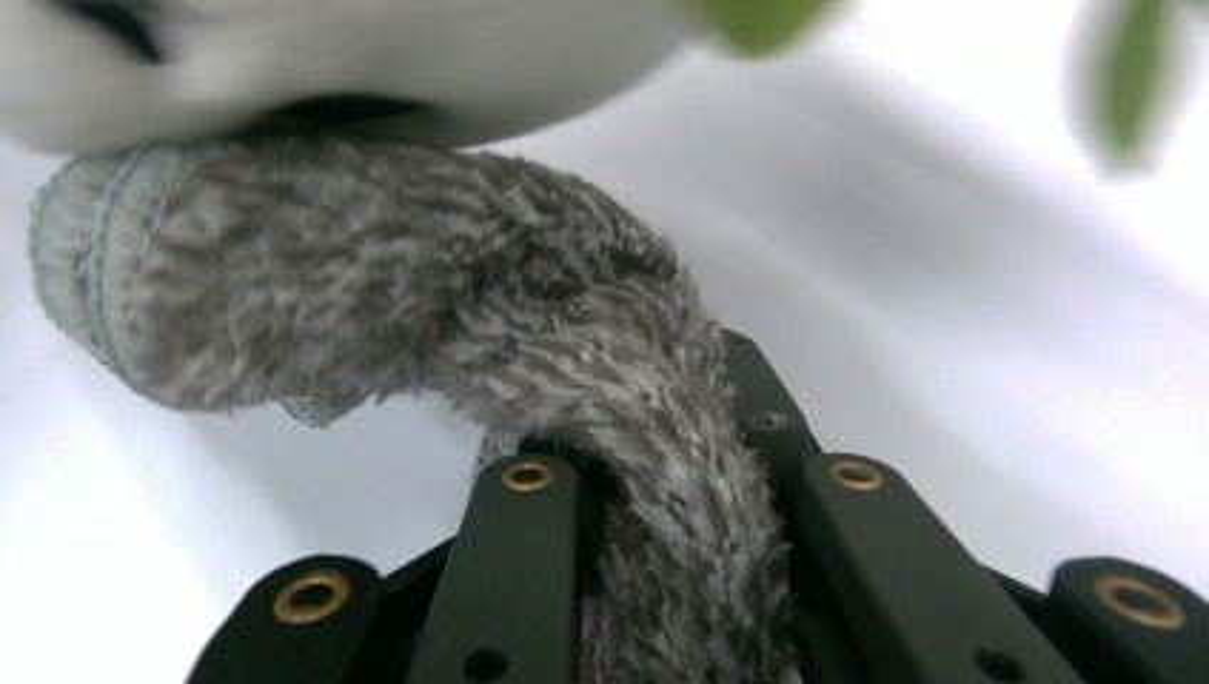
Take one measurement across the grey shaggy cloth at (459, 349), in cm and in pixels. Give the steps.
Physical size ≈ 8.9 cm
Edge pixels: (147, 149), (785, 559)
Apparent size = √((785 − 147)² + (559 − 149)²) = 758 px
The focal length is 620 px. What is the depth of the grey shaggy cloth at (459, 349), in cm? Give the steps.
Depth = focal length × physical size / apparent size = 620 × 8.9 / 758 = 7.3 cm
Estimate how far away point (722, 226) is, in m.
0.167
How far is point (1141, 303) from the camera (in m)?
0.143
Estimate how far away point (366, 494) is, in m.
0.149
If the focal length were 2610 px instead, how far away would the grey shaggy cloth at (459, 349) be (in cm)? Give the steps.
Depth = focal length × physical size / apparent size = 2610 × 8.9 / 758 = 30.6 cm
